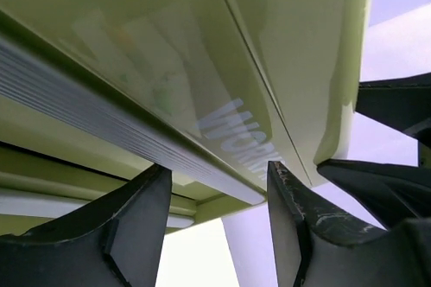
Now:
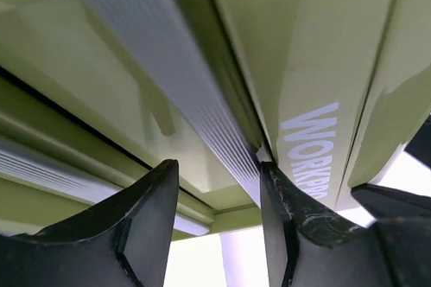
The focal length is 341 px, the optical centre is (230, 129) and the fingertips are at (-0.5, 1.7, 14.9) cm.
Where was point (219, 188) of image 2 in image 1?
[189, 183]
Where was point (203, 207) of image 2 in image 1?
[184, 200]
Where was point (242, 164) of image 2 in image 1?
[183, 163]
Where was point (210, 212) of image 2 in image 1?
[192, 203]
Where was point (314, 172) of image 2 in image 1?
[263, 159]
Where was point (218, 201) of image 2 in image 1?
[197, 193]
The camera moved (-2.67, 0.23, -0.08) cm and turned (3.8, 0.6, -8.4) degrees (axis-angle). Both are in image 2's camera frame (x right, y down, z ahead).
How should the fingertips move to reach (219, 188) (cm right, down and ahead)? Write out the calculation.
Match in image 1: (189, 183)
Lens distortion: small
Corrected for the turn = (189, 183) rotated by (-3.8, -0.6, 8.4) degrees = (176, 200)
Parallax in x = 176 - 219 = -43 px
Pixels from centre = 176 - 230 = -54 px
Depth = (focal length * move right - pixels from centre * move ahead) / parallax = (341 * (-2.67) - (-54) * (-0.08)) / (-43) = (-910.47 - 4.32) / (-43) = -914.79 / (-43) = 21.3 cm
Right of the camera = (x - centre x) * depth / focal length = (219 - 230) * 21.3 / 341 = -0.7 cm
Down from the camera = (y - centre y) * depth / focal length = (188 - 129) * 21.3 / 341 = 3.7 cm
Offset = (right, down, depth) - fingertips = (-0.7, 3.7, 21.3) - (-0.5, 1.7, 14.9) = (-0.2, 2.0, 6.4) cm
Between the fingers? no
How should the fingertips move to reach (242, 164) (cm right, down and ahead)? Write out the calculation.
Match in image 1: (183, 163)
Lens distortion: small
Corrected for the turn = (183, 163) rotated by (-3.8, -0.6, 8.4) degrees = (173, 178)
Parallax in x = 173 - 242 = -69 px
Pixels from centre = 173 - 230 = -57 px
Depth = (focal length * move right - pixels from centre * move ahead) / parallax = (341 * (-2.67) - (-57) * (-0.08)) / (-69) = (-910.47 - 4.56) / (-69) = -915.03 / (-69) = 13.3 cm
Right of the camera = (x - centre x) * depth / focal length = (242 - 230) * 13.3 / 341 = 0.5 cm
Down from the camera = (y - centre y) * depth / focal length = (164 - 129) * 13.3 / 341 = 1.4 cm
Offset = (right, down, depth) - fingertips = (0.5, 1.4, 13.3) - (-0.5, 1.7, 14.9) = (1.0, -0.3, -1.6) cm
Between the fingers? maybe
